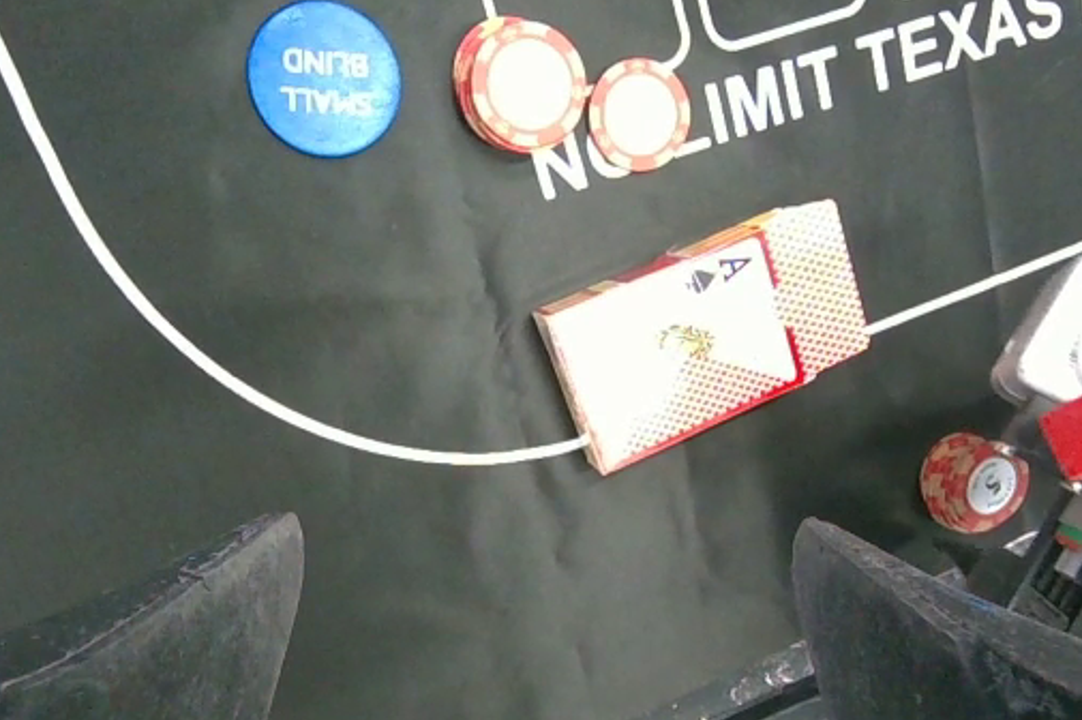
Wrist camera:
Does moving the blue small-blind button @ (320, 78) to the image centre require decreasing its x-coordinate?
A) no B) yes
A

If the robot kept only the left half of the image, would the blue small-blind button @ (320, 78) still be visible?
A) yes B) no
A

